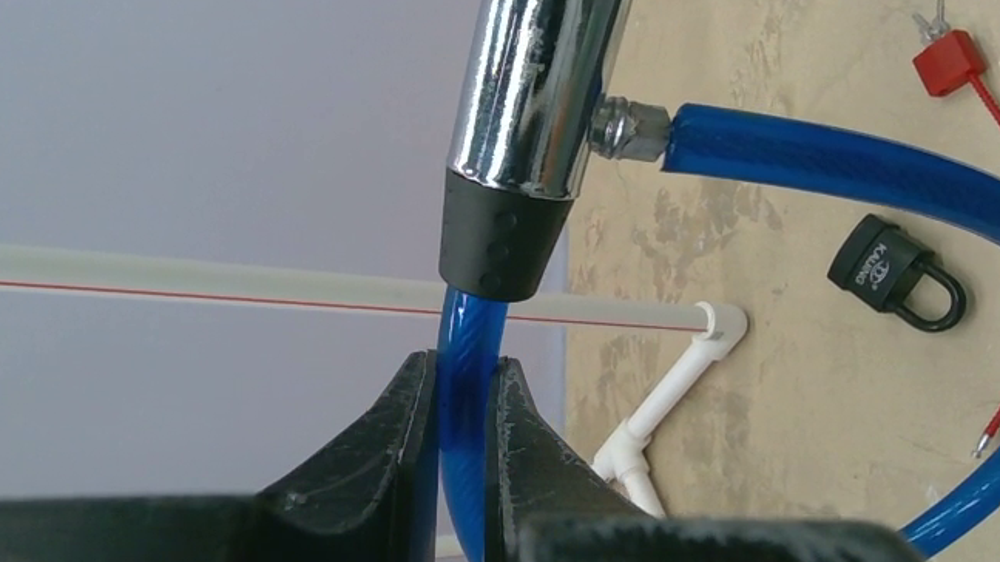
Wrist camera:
teleop here, will the black padlock at (880, 266) fit between the pads at 3.2 in open? Yes or no?
=> Yes.
what is distance of the black padlock at (880, 266) to the camera
=> 17.9 in.
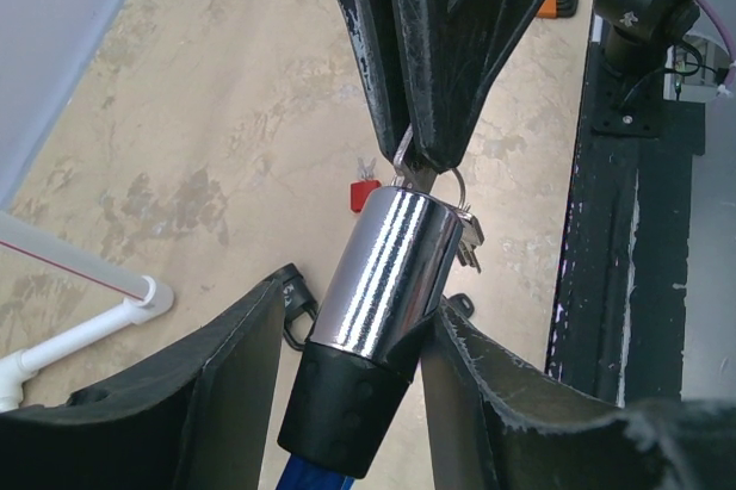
teleop here, will the chrome cylinder at (389, 280) fit between the pads at 2 in open? Yes or no?
=> Yes.
what is distance of the chrome cylinder at (389, 280) to the camera
=> 4.2 in.
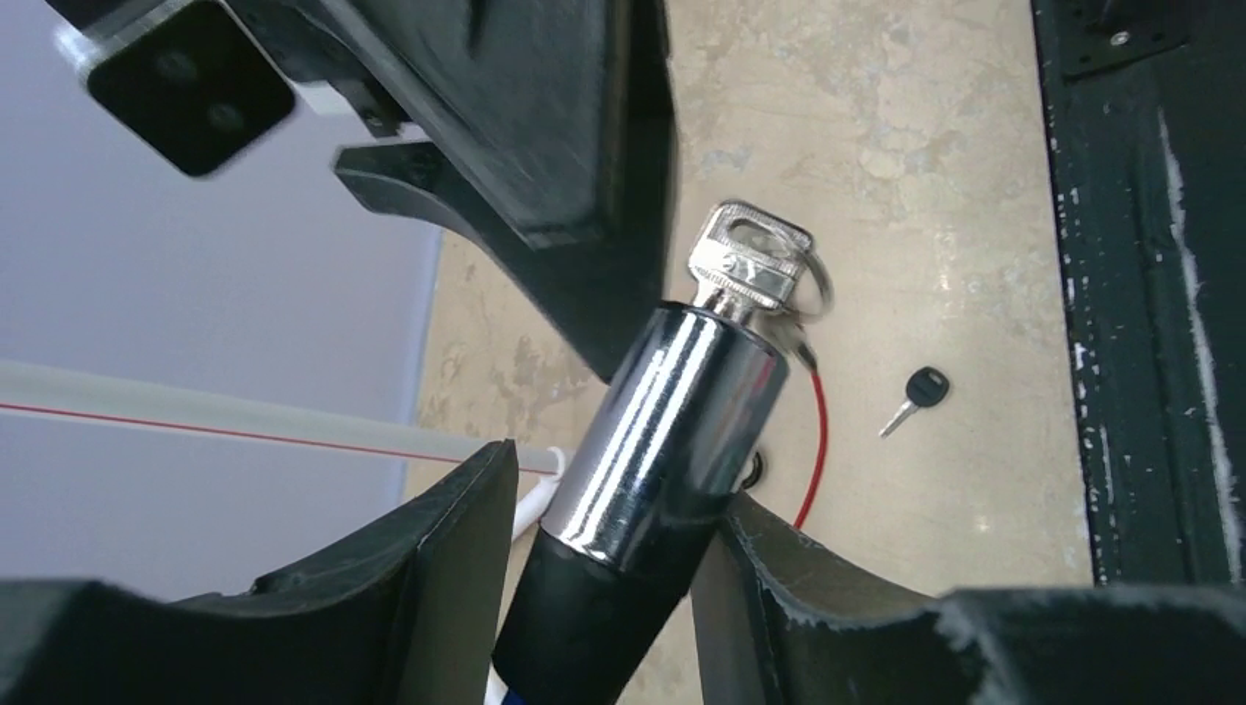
what is distance of the chrome cylinder at (647, 488) to the camera
=> 4.0 in.
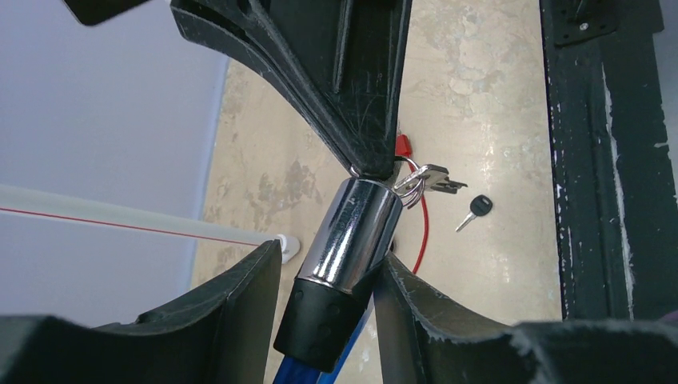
what is distance of the chrome cylinder at (352, 242) to the camera
=> 4.2 in.
